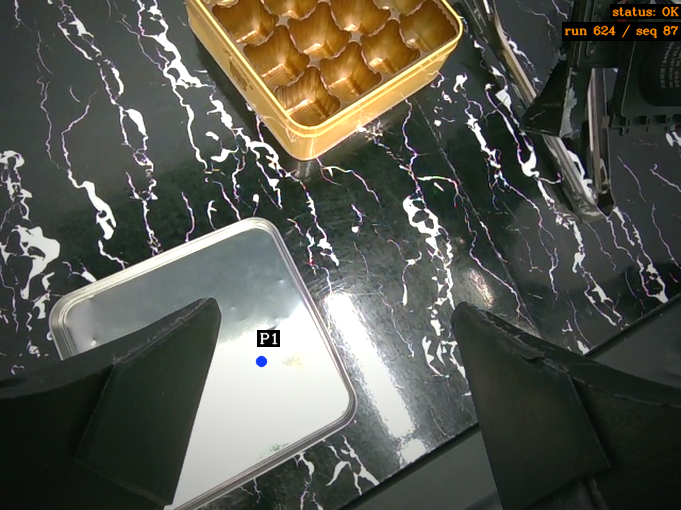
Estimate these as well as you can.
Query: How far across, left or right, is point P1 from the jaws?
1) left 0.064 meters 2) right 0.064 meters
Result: 1)
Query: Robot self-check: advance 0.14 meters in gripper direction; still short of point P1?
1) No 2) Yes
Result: 1)
